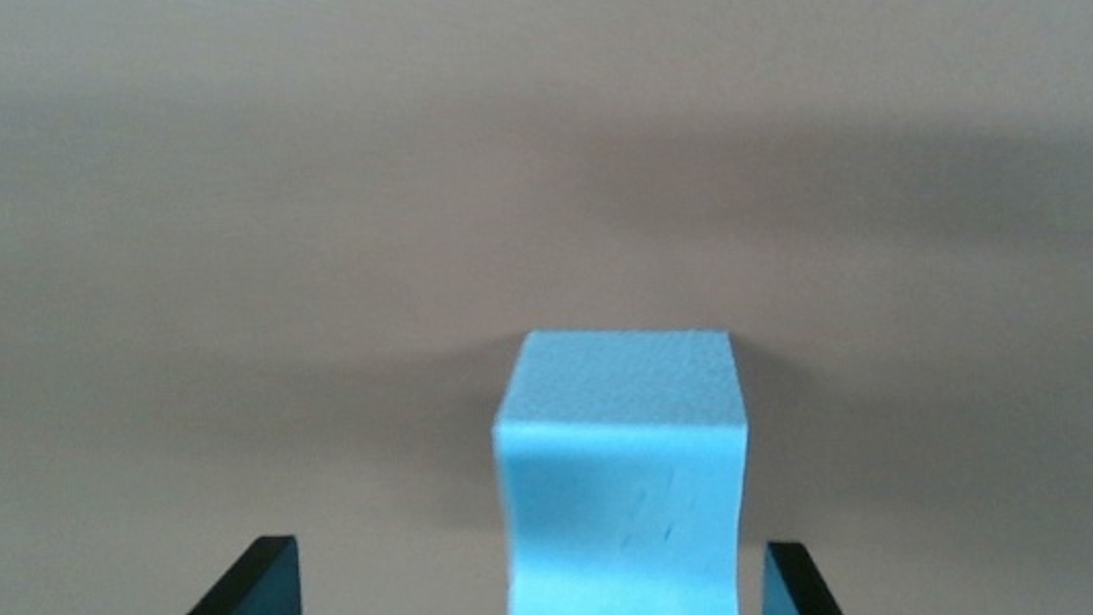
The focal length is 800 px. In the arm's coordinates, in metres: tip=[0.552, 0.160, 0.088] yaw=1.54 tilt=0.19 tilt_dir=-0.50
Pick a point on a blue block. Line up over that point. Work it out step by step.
Blue block: pixel (620, 426)
Going straight down, the gripper lands at: (555, 487)
Error right in the picture ≈ 0.016 m
Error up in the picture ≈ 0.015 m
Picture right, in the arm's axes = (cos(yaw), sin(yaw)) = (cos(1.54), sin(1.54)) = (0.031, 1.000)
Picture up, in the arm's axes = (-sin(yaw), cos(yaw)) = (-1.000, 0.031)
Move = error right * picture right + error up * picture up = 0.016 * (0.031, 1.000) + 0.015 * (-1.000, 0.031) = (-0.015, 0.016) m
Target = tip + move = (0.552, 0.160) + (-0.015, 0.016) = (0.537, 0.176) m
Distance to move = sqrt((-0.015)^2 + 0.016^2) = 0.022 m
Already lined up (within 0.02 m)? 0.022 >= 0.02, so no
